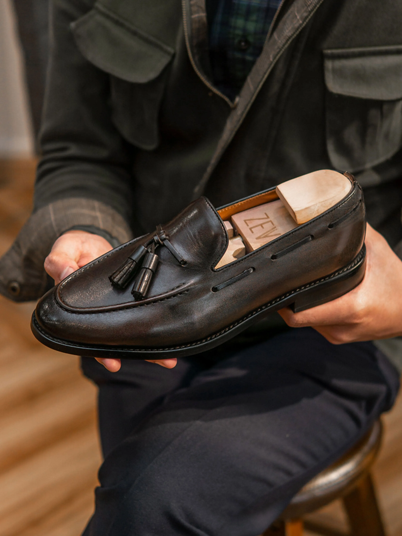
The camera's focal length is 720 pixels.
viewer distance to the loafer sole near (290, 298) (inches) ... 24.4
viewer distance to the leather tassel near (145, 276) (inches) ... 22.5
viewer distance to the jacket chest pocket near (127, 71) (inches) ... 29.6
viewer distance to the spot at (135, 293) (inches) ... 22.4
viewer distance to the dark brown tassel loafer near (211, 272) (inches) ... 23.2
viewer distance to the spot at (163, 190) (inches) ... 31.2
